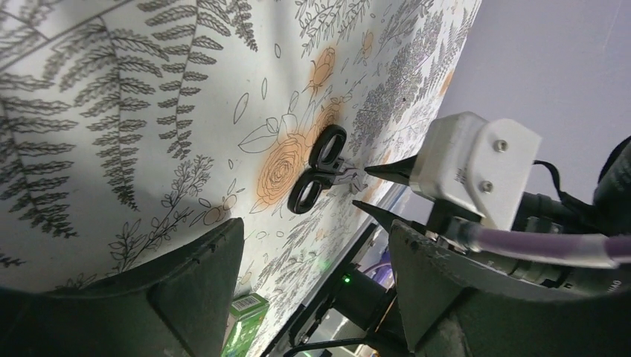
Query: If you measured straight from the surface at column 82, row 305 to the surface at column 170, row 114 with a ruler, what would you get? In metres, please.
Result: 0.063
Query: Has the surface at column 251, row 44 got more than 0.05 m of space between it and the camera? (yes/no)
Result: Yes
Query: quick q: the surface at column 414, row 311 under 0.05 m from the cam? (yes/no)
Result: No
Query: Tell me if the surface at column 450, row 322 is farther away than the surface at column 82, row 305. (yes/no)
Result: Yes
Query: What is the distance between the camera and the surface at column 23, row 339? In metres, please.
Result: 0.042
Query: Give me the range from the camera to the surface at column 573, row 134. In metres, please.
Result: 0.434
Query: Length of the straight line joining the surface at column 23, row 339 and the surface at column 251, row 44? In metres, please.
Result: 0.098
